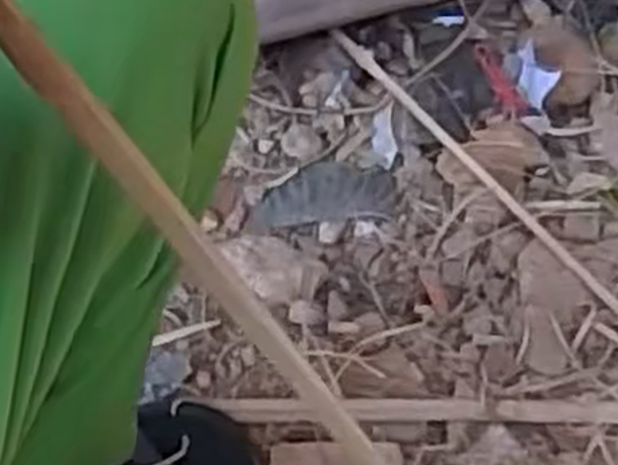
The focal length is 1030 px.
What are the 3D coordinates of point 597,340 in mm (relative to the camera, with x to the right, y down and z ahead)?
(212, 79, 786)

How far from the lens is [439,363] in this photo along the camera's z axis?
0.800 m

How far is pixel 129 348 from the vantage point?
1.837 feet

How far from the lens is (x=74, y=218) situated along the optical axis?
1.273 ft

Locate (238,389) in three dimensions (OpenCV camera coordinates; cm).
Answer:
(-5.5, 12.0, 80.5)

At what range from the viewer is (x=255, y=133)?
0.904 m

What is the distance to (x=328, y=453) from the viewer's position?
77.4 cm

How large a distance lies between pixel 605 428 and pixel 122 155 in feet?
1.890

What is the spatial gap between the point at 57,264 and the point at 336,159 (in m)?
0.526

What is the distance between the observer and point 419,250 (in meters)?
0.851

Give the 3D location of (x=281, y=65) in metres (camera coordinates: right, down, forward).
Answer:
(-0.025, -0.151, 0.917)

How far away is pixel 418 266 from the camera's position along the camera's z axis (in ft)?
2.758

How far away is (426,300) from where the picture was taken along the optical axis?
2.714 feet

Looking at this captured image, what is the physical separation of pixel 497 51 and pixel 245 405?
0.395m

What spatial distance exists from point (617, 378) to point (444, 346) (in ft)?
0.413

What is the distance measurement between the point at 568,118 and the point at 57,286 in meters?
0.616

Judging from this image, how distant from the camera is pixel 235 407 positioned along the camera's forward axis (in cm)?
79.0

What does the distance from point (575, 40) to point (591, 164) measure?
0.355 feet
